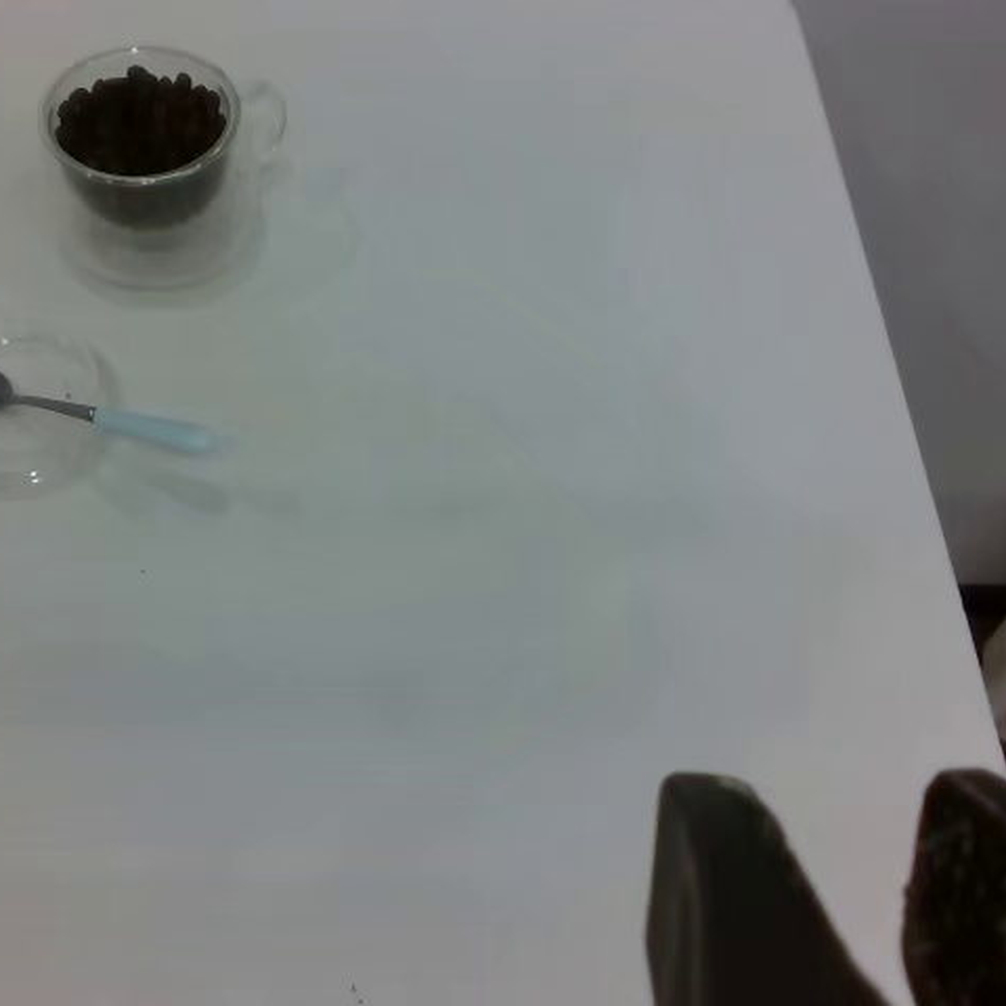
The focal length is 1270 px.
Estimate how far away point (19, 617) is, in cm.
51.4
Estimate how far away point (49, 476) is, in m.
0.549
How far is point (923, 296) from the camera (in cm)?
96.7
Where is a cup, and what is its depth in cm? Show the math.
Pixel: (168, 229)
Edges: (118, 283), (180, 52)
Span in pixels = √((180 − 118)² + (283 − 52)²) = 239 px
Real span ≈ 10.8 cm
Distance = focal length × real span ÷ span in pixels = 1270 × 10.8 ÷ 239 = 57.4 cm
